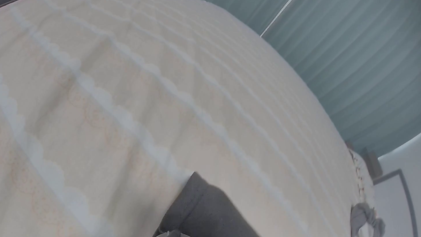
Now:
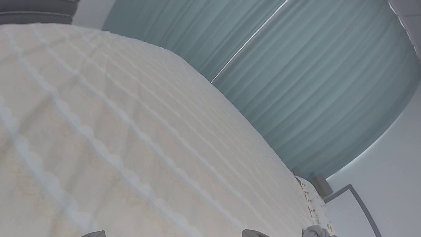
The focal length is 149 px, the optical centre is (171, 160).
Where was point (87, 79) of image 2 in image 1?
[141, 25]
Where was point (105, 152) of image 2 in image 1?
[175, 89]
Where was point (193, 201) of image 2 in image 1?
[262, 147]
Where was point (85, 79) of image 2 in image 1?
[139, 25]
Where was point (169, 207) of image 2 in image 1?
[242, 149]
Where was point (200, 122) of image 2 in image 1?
[259, 72]
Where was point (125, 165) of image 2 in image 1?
[197, 103]
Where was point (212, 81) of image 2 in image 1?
[261, 36]
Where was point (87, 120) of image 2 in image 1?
[151, 59]
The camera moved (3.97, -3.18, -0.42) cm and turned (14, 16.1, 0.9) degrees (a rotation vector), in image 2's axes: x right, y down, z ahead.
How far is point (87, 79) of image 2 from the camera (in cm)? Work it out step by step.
Same point in image 1: (141, 25)
Lens distortion: too large to triangulate
Depth by eye ≈ 24.4 cm
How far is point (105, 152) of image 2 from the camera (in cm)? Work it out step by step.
Same point in image 1: (175, 89)
Lens distortion: too large to triangulate
Depth by eye ≈ 18.5 cm
